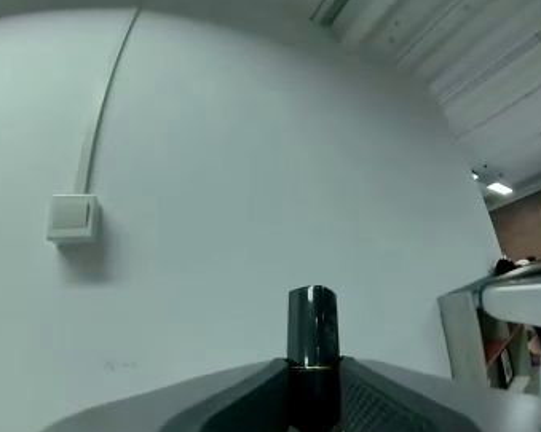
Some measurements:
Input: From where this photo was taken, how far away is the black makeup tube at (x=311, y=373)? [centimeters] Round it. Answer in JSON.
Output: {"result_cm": 10}
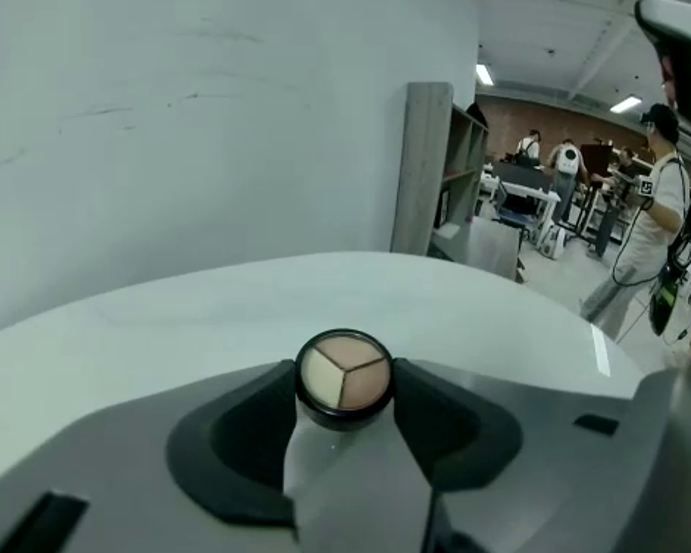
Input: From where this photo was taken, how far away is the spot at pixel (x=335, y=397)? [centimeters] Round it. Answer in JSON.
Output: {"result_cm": 9}
